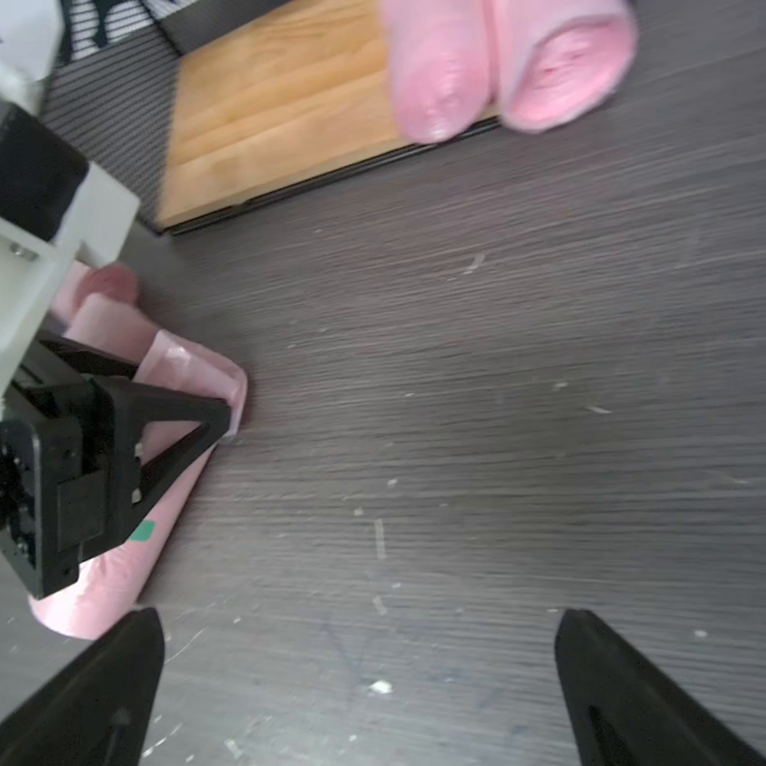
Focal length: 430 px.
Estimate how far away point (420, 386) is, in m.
0.211
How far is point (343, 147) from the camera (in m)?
0.254
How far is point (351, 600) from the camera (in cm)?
19.7
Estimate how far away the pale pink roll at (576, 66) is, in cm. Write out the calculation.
True size ≈ 5.5 cm
Edge pixels: (498, 66), (629, 66)
Size in pixels = 629 − 498 = 131 px
Depth = focal length × true size / size in pixels = 430 × 5.5 / 131 = 18.1 cm
